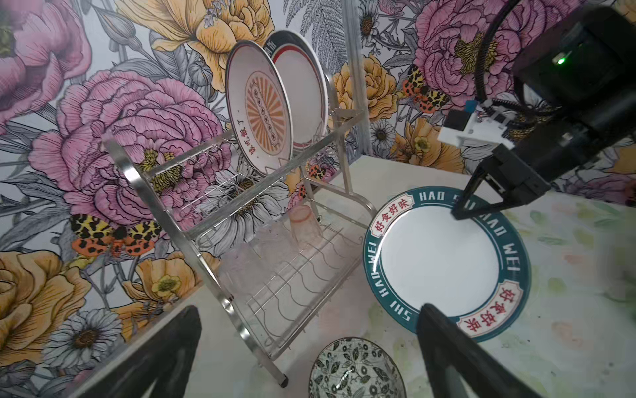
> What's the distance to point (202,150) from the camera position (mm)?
442 mm
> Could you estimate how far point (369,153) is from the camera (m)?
1.002 m
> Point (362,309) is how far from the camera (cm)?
44.8 cm
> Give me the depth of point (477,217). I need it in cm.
32.2 cm
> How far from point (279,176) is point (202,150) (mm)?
253 mm
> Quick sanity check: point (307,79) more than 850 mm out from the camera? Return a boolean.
false
